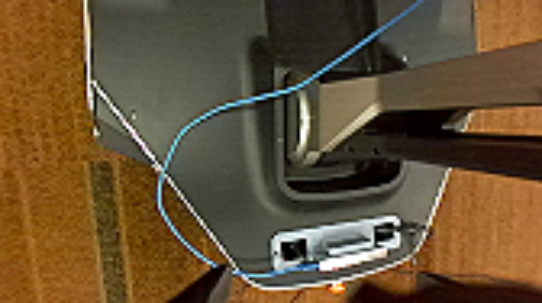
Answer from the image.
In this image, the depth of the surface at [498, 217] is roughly 101.3 cm.
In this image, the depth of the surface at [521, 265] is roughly 106.0 cm.
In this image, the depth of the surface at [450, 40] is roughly 51.9 cm.
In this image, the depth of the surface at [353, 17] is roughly 48.3 cm.
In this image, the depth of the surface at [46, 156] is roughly 58.6 cm.
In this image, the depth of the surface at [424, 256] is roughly 93.7 cm.
